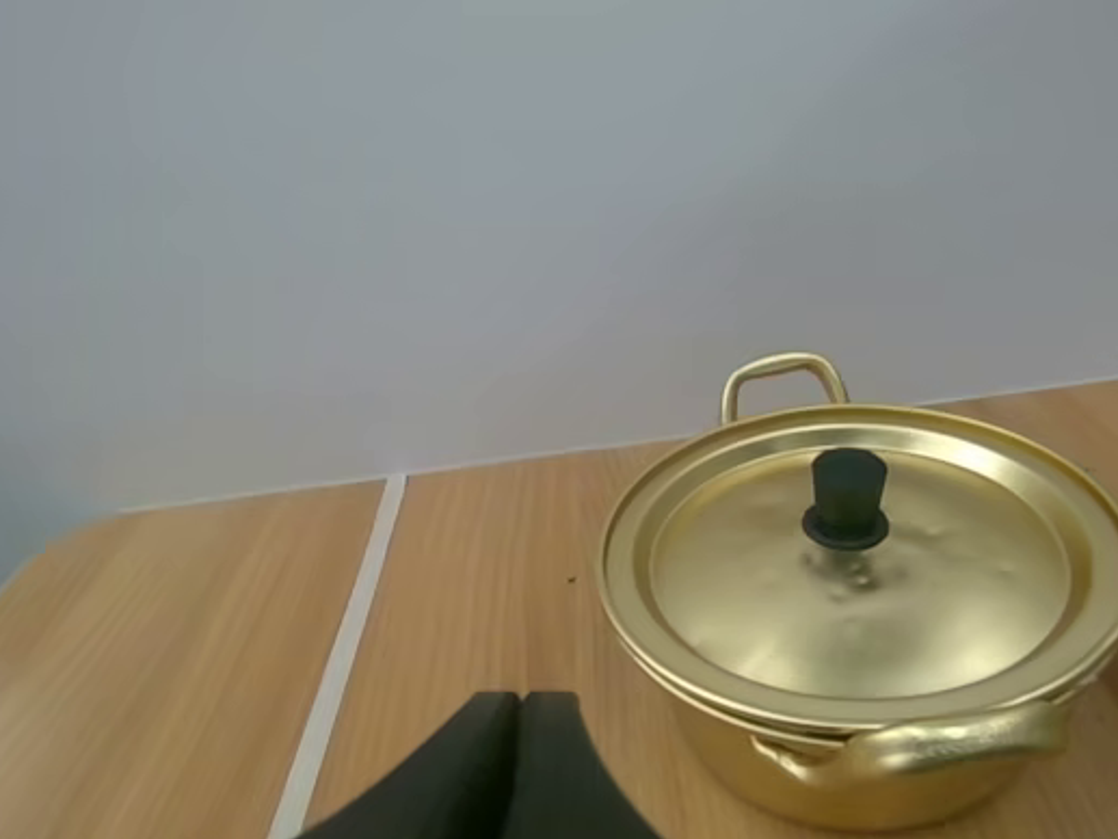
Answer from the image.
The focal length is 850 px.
the black knob real width: 0.8 inches
the black knob length: 1.3 inches
the black knob depth: 10.2 inches
